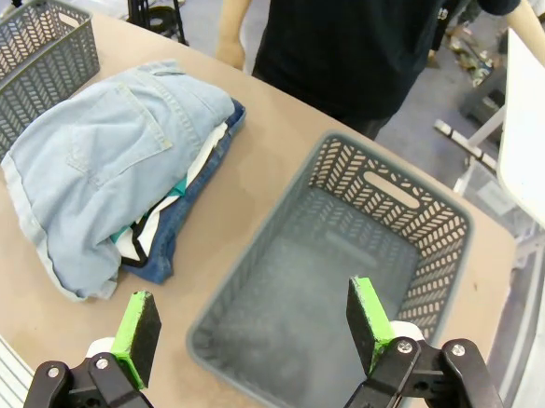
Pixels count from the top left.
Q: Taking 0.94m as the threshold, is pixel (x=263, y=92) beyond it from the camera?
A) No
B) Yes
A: A) No
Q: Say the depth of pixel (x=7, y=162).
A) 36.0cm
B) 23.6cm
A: A) 36.0cm
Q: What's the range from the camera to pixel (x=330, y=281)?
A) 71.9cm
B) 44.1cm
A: B) 44.1cm
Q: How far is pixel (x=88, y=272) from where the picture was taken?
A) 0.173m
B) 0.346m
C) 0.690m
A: B) 0.346m
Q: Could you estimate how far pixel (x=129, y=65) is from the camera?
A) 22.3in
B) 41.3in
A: A) 22.3in
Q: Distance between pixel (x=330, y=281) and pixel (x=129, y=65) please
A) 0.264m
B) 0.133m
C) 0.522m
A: C) 0.522m
